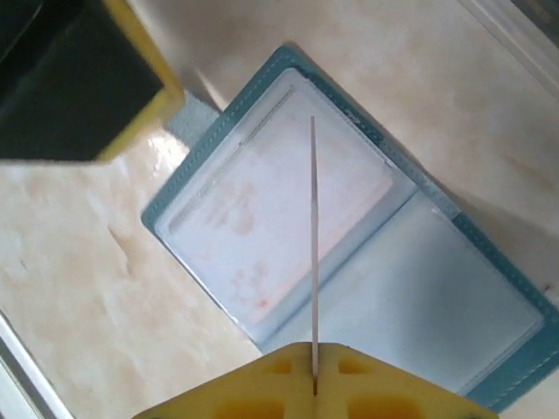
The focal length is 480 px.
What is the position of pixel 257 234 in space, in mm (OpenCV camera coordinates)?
(-9, 10, 197)

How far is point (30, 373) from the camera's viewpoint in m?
0.260

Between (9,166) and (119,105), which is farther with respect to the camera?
(9,166)

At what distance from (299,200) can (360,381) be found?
11.9 cm

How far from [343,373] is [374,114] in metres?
0.128

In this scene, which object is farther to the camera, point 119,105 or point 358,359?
point 119,105

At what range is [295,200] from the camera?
190 millimetres

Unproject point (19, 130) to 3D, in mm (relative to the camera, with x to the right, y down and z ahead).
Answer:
(-68, -21, 127)

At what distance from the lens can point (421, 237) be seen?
0.166 m

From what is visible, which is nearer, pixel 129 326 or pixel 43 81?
pixel 43 81

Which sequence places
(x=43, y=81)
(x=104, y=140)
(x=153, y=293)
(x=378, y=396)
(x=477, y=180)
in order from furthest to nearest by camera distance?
1. (x=153, y=293)
2. (x=477, y=180)
3. (x=104, y=140)
4. (x=43, y=81)
5. (x=378, y=396)

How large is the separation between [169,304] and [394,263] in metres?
0.112

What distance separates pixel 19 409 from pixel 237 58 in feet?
0.702

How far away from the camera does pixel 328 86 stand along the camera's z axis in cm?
18.9

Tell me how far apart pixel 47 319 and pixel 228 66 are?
0.160m

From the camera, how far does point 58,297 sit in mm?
250

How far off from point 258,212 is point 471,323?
0.298ft

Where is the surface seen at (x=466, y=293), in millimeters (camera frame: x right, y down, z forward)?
(63, 28, 156)

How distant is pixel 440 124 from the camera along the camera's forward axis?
0.178 meters

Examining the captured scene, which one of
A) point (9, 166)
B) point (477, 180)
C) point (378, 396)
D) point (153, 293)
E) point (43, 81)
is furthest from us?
point (9, 166)

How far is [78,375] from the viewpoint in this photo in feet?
0.822

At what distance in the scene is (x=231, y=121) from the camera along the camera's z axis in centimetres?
20.1

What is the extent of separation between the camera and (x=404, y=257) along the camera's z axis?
168 millimetres
